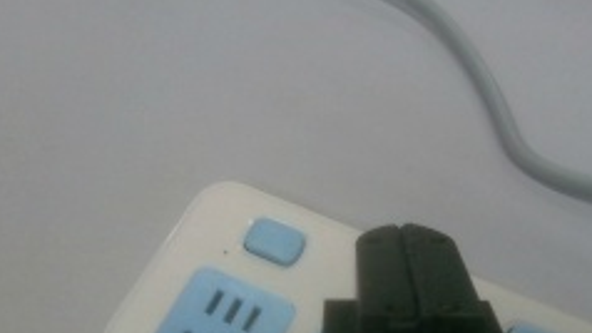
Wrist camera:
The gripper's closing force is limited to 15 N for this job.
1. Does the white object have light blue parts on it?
Yes, it has light blue parts on its top.
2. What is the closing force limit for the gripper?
15 N
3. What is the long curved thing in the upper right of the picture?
It is a grey cable.
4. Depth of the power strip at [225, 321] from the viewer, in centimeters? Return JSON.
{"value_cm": 15.7}
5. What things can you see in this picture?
White and blue power strip, grey cable, dark gripper, pale surface
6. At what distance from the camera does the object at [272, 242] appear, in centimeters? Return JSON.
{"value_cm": 16.8}
